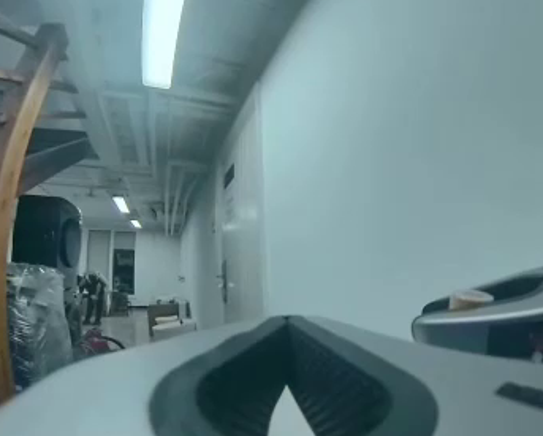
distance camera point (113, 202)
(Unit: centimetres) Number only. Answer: 312.0
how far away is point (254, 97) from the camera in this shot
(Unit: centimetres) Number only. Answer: 117.1
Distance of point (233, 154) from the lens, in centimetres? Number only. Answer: 154.9
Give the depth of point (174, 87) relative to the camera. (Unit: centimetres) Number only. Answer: 129.4
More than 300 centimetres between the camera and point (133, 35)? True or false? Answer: false
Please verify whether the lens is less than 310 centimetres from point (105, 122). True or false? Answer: true
